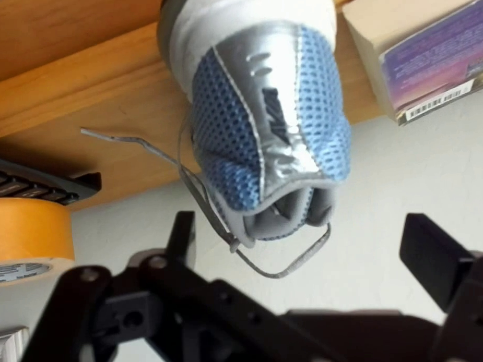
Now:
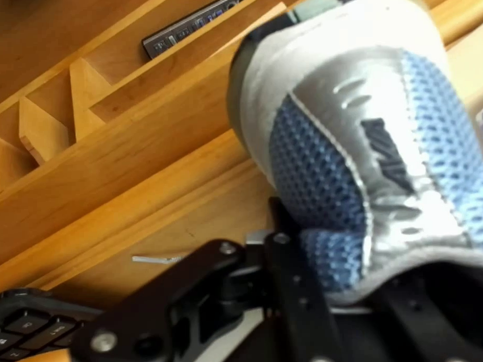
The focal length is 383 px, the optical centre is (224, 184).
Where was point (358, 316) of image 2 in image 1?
on the gripper
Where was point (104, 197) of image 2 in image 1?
[37, 61]
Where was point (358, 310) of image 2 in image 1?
on the gripper
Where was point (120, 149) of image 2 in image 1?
[56, 15]
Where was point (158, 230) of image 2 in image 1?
[92, 105]
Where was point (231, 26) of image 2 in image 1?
out of view
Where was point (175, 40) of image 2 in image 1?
out of view
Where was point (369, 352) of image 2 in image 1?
on the gripper
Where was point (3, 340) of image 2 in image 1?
out of view
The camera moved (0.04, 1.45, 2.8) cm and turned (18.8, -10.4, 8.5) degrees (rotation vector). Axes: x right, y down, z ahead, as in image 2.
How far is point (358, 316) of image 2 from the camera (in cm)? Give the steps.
Match in image 1: it moves with the camera, so can't triangulate
Estimated depth ≈ 9.5 cm
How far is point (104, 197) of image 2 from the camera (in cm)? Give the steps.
Match in image 1: (37, 61)
Lens distortion: small
With the camera's turn undone = (37, 61) rotated by (-18.8, 10.4, -8.5) degrees = (117, 215)
Shift in y = 215 - 197 = 18 px
Pixels from centre = 215 - 184 = 31 px
Depth = (focal length × move down - pixels from centre × move ahead) / shift = (383 × 1.45 - 31 × 2.8) / 18 = (555.35 - 86.8) / 18 = 468.55 / 18 = 26.0 cm
